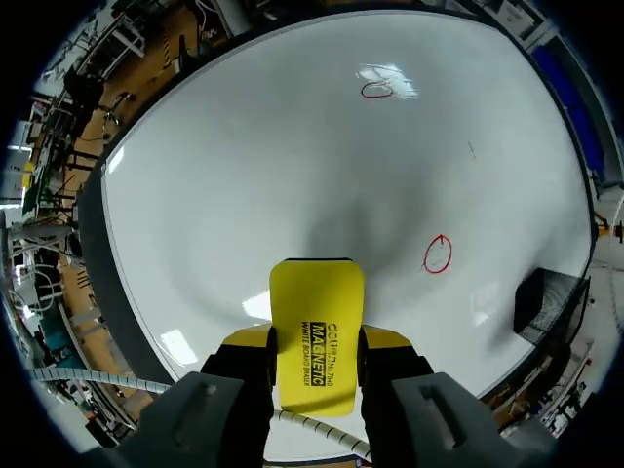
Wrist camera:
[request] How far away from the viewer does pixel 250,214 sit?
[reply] About 0.167 m
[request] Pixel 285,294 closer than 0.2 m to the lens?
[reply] Yes
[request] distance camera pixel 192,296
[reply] About 0.176 m
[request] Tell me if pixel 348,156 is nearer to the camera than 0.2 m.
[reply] Yes
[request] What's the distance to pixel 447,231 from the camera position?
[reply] About 0.159 m
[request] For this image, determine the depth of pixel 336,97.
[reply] About 0.157 m
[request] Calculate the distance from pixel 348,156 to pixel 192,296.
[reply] About 0.200 m
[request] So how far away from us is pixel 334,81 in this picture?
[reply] About 0.156 m
